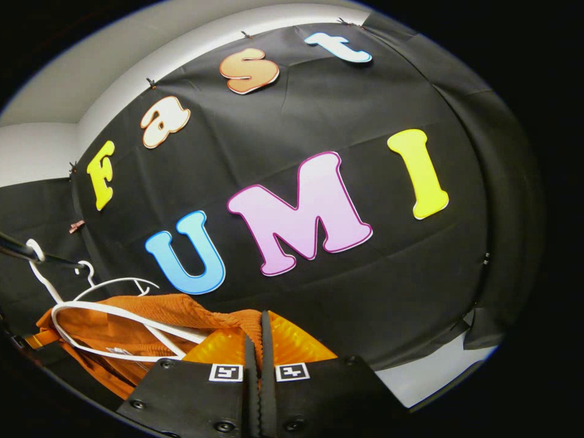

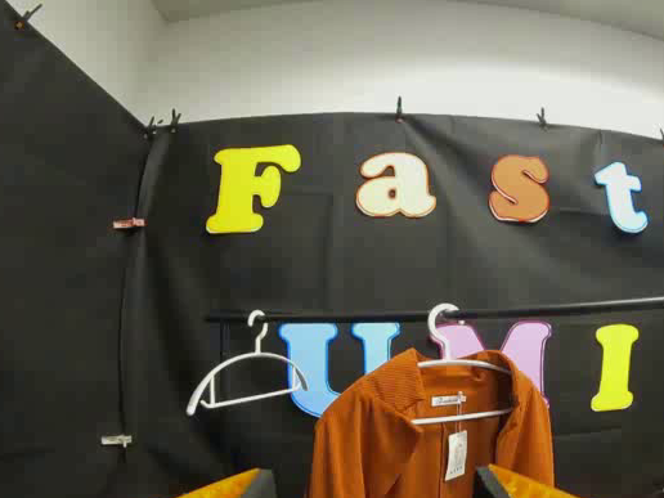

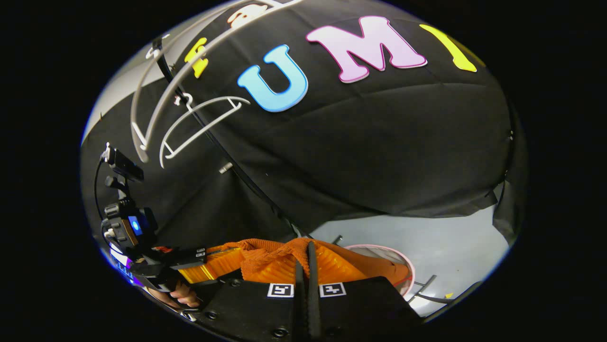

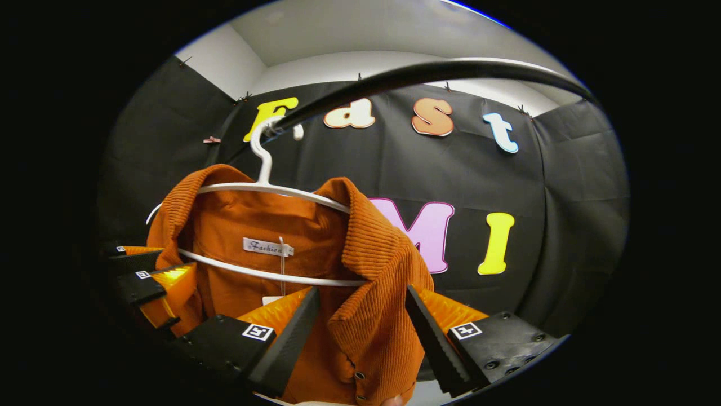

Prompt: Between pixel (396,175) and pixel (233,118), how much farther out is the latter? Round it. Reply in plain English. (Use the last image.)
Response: The depth of pixel (233,118) exceeds that of pixel (396,175) by 13 cm.

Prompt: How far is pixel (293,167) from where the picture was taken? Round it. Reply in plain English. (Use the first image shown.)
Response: The camera sees pixel (293,167) at a depth of 52 cm.

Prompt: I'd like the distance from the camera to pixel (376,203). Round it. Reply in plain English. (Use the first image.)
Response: Measured from the camera, pixel (376,203) is 51 cm away.

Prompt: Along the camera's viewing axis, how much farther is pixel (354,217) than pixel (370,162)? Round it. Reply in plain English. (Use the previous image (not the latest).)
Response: Relative to the camera, pixel (354,217) is deeper than pixel (370,162) by 40 cm.

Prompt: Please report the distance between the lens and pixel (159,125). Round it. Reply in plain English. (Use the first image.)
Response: The camera sees pixel (159,125) at a depth of 54 cm.

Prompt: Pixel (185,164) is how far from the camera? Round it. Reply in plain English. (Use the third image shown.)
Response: The distance from the camera to pixel (185,164) is 81 cm.

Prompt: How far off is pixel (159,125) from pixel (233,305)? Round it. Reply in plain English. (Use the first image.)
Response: The real-world distance between pixel (233,305) and pixel (159,125) is approximately 81 cm.

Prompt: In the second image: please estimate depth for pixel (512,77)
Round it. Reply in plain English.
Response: From where the picture was taken, pixel (512,77) is about 161 cm away.

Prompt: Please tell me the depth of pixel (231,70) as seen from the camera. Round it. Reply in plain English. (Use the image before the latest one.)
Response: The camera sees pixel (231,70) at a depth of 51 cm.

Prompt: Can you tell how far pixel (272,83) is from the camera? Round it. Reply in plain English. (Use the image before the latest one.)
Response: Measured from the camera, pixel (272,83) is 52 cm away.

